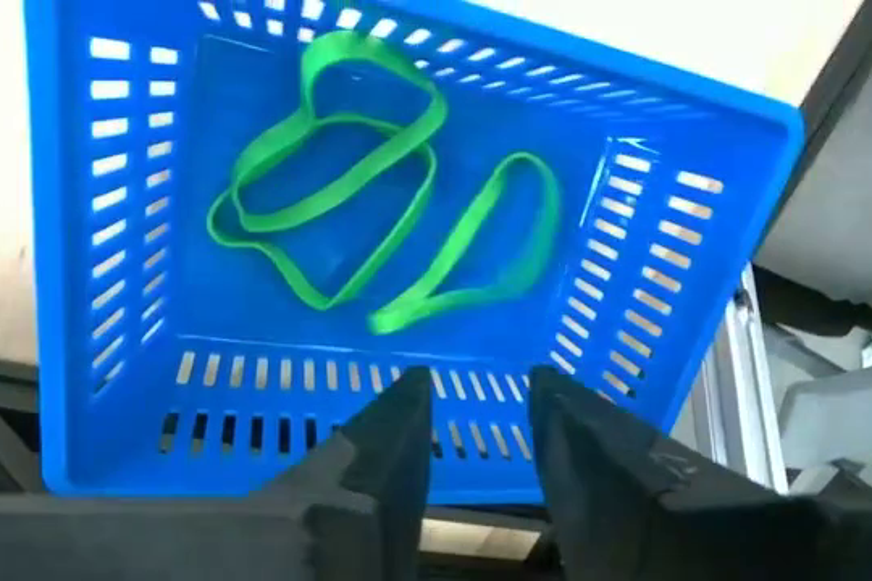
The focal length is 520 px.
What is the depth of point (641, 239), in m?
0.16
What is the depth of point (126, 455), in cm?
12.0
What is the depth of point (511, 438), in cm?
16.3
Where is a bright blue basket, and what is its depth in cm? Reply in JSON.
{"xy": [205, 376], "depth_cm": 15.0}
